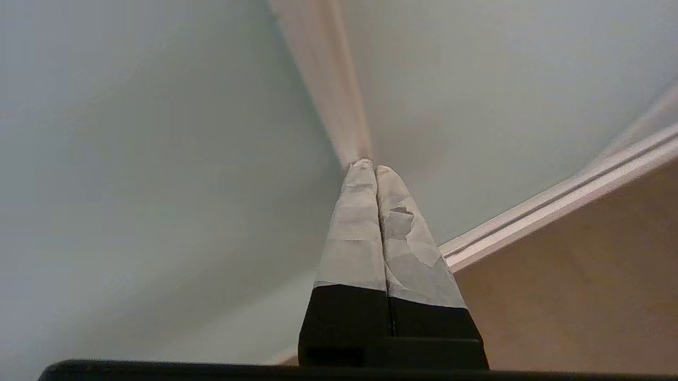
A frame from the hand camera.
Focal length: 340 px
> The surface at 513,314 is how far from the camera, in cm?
Around 72.0cm.
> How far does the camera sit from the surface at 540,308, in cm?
Around 69.4cm.
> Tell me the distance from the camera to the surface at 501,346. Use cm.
Around 70.5cm.
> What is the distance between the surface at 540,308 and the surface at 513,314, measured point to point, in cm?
Around 5.4cm.
